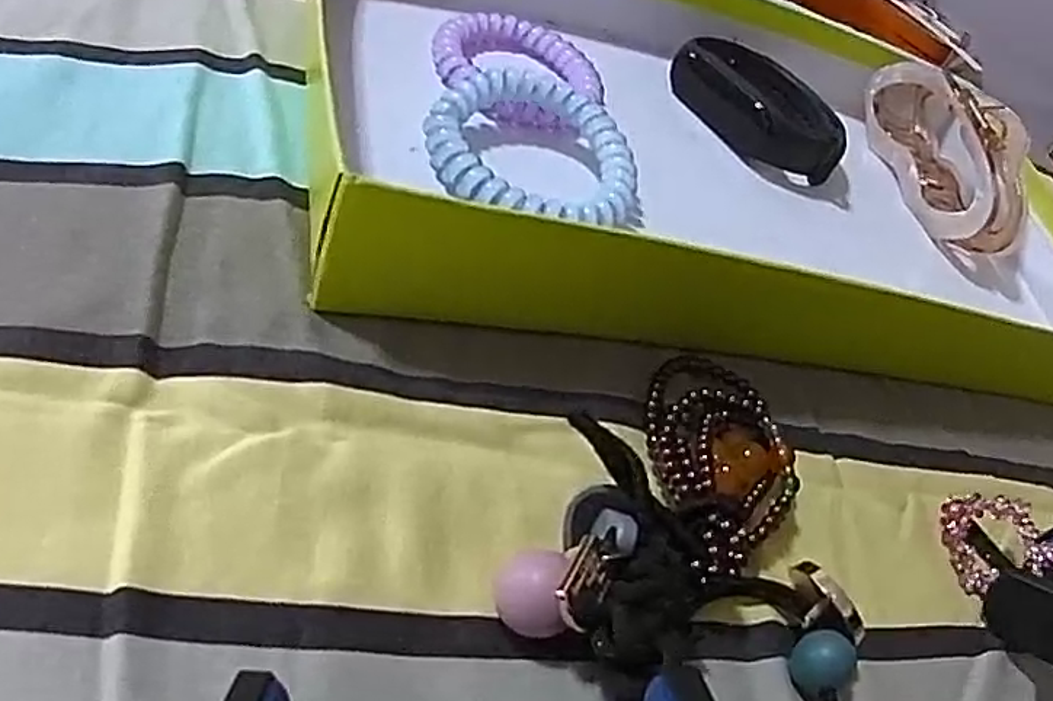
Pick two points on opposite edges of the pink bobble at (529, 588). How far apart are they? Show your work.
True span: about 1.5 cm
Endpoints: (529, 550), (531, 639)
Span in the image = sqrt((531 - 529)^2 + (639 - 550)^2) = 89 px
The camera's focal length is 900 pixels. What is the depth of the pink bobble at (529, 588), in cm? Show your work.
Depth = focal length * true span / span in the image = 900 * 1.5 / 89 = 15.2 cm
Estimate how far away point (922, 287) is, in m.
0.259
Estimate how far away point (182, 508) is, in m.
0.145
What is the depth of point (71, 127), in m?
0.187
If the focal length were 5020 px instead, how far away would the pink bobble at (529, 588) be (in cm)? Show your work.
Depth = focal length * true span / span in the image = 5020 * 1.5 / 89 = 84.6 cm
